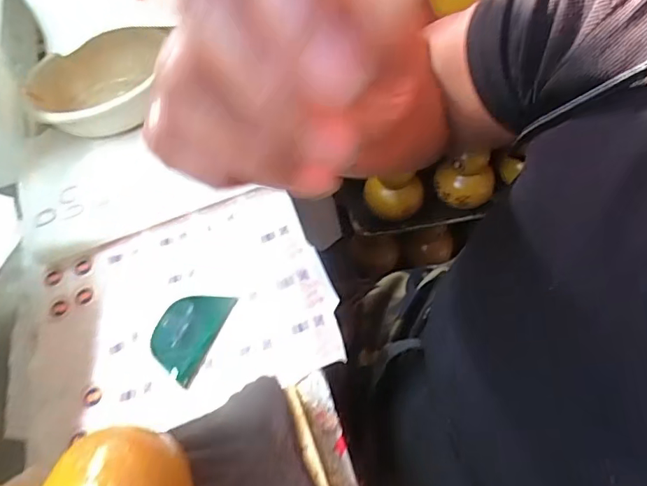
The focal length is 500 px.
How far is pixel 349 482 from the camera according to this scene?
374 mm

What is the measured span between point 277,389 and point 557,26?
0.296 m

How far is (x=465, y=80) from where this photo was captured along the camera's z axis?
30.7 centimetres

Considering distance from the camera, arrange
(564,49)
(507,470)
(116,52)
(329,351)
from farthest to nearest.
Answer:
(116,52) > (329,351) > (507,470) > (564,49)

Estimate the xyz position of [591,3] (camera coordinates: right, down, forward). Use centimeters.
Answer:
(11.4, -10.1, 20.3)

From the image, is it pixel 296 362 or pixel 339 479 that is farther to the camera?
pixel 296 362

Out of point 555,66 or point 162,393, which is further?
point 162,393

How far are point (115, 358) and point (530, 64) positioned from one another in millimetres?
421

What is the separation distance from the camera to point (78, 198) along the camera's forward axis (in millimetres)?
569

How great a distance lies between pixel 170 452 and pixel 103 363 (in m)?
0.183

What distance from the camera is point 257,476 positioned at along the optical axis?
1.146 feet

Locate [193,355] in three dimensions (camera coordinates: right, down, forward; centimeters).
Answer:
(-11.5, 9.9, 44.8)

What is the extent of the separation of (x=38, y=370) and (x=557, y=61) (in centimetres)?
49.5

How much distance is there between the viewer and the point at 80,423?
44.1cm

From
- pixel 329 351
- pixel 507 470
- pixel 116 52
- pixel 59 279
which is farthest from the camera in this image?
pixel 116 52

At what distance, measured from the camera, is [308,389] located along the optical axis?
1.364ft

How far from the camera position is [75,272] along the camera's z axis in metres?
0.522

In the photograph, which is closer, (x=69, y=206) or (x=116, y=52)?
(x=69, y=206)

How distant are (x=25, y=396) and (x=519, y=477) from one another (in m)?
0.421

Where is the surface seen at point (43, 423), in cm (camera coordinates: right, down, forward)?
(-24.4, 15.6, 44.6)

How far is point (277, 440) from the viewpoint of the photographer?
0.360 m

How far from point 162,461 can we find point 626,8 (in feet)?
1.099

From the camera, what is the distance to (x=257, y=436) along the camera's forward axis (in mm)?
363
